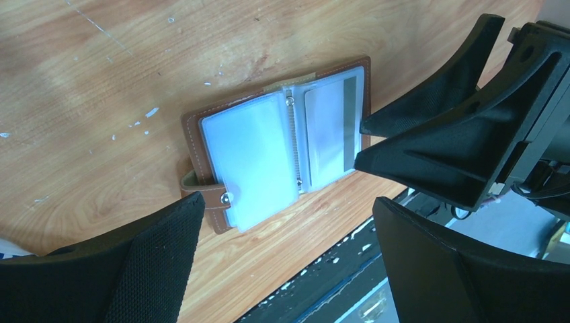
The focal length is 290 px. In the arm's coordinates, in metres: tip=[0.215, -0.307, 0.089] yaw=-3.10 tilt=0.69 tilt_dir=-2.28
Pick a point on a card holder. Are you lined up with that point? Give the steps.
Card holder: pixel (275, 140)
Spot straight below the gripper: (243, 158)
Offset right in the image ≈ 0.026 m
Offset up in the image ≈ 0.009 m
Image right, in the arm's axes = (cos(yaw), sin(yaw)) = (cos(-3.10), sin(-3.10)) = (-0.999, -0.042)
Image up, in the arm's axes = (-sin(yaw), cos(yaw)) = (0.042, -0.999)
Move = offset right × image right + offset up × image up = 0.026 × (-0.999, -0.042) + 0.009 × (0.042, -0.999) = (-0.026, -0.010) m
New position = tip + move = (0.215, -0.307) + (-0.026, -0.010) = (0.189, -0.317) m
Length of the move = √((-0.026)² + (-0.010)²) = 0.028 m
Lined up (within 0.02 m)? 0.028 ≥ 0.02, so no
